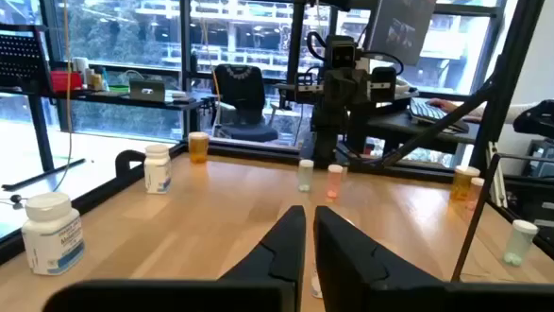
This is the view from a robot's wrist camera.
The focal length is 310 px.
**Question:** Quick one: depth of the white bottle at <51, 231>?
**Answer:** approx. 324 mm

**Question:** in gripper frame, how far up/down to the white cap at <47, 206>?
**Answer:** 92 mm down

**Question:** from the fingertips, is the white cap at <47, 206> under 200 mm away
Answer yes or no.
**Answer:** no

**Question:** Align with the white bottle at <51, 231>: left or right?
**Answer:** left

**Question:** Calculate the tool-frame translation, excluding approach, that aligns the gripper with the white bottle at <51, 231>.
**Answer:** 258 mm left; 119 mm down

